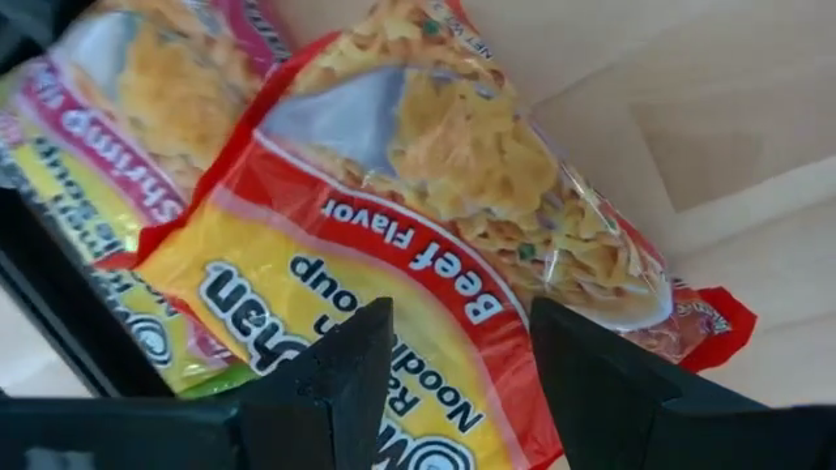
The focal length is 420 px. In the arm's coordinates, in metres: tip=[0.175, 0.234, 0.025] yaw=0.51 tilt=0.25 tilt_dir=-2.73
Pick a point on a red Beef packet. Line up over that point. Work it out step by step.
Red Beef packet: at (431, 248)
Where the gripper would land: (460, 313)
Offset right in the picture ≈ -0.009 m
Offset up in the picture ≈ 0.017 m
Picture right, in the arm's axes = (cos(yaw), sin(yaw)) = (cos(0.51), sin(0.51)) = (0.873, 0.488)
Picture up, in the arm's axes = (-sin(yaw), cos(yaw)) = (-0.488, 0.873)
Move = offset right × picture right + offset up × picture up = -0.009 × (0.873, 0.488) + 0.017 × (-0.488, 0.873) = (-0.016, 0.010) m
Target = tip + move = (0.175, 0.234) + (-0.016, 0.010) = (0.159, 0.244) m
Length of the move = √((-0.016)² + 0.010²) = 0.019 m
Lined up already (within 0.02 m)? 0.019 < 0.02, so yes
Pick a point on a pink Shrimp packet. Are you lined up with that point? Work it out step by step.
Pink Shrimp packet: at (124, 131)
Where the gripper would land: (460, 313)
Offset right in the picture ≈ -0.109 m
Offset up in the picture ≈ 0.044 m
Picture right, in the arm's axes = (cos(yaw), sin(yaw)) = (cos(0.51), sin(0.51)) = (0.873, 0.488)
Picture up, in the arm's axes = (-sin(yaw), cos(yaw)) = (-0.488, 0.873)
Move = offset right × picture right + offset up × picture up = -0.109 × (0.873, 0.488) + 0.044 × (-0.488, 0.873) = (-0.117, -0.015) m
Target = tip + move = (0.175, 0.234) + (-0.117, -0.015) = (0.058, 0.219) m
Length of the move = √((-0.117)² + (-0.015)²) = 0.118 m
Lined up (within 0.02 m)? 0.118 ≥ 0.02, so no
